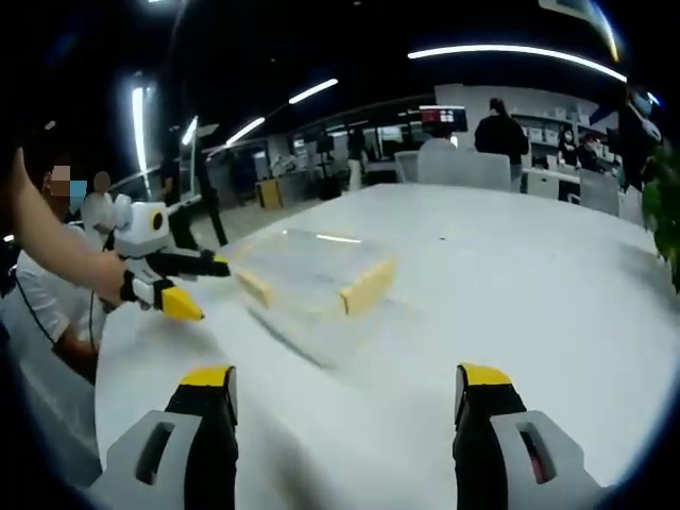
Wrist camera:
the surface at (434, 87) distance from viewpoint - 363.6 centimeters
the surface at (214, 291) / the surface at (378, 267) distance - 29.5 centimeters
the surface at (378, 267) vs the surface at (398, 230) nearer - the surface at (378, 267)
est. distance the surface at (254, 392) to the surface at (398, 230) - 38.7 centimeters
